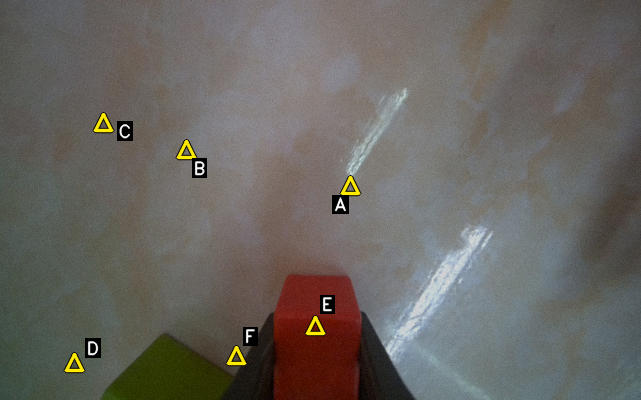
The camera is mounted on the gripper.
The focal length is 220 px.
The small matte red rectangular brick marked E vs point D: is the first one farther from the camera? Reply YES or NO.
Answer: NO.
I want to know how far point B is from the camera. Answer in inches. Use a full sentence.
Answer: From where the picture was taken, point B is about 3.9 in away.
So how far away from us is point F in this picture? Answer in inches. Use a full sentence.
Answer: The estimated depth of point F from the camera is 4.2 in.
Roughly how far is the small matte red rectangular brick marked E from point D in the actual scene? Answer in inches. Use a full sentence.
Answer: The distance of the small matte red rectangular brick marked E from point D is about 5.2 in.
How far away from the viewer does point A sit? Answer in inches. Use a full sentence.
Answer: From the viewpoint of this photo, point A is 3.8 in away.
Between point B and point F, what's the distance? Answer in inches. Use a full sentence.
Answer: Point B and point F are 3.7 in apart.
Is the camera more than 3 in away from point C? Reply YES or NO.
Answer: YES.
